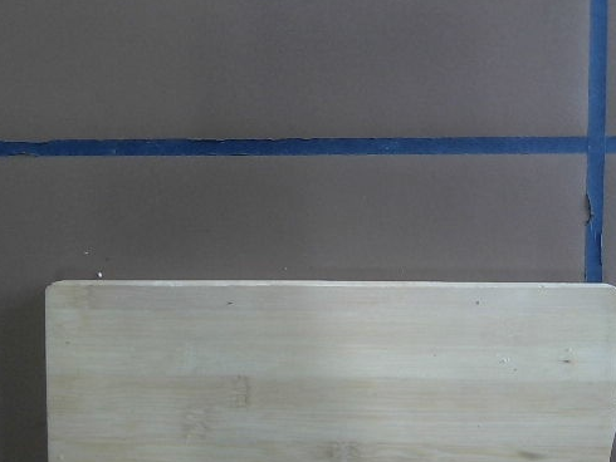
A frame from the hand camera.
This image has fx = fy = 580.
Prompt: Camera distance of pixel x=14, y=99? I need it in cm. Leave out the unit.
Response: 36.1

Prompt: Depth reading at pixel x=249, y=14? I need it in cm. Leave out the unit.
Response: 34.8

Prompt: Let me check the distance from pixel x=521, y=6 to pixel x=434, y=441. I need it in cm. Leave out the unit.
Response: 26.0

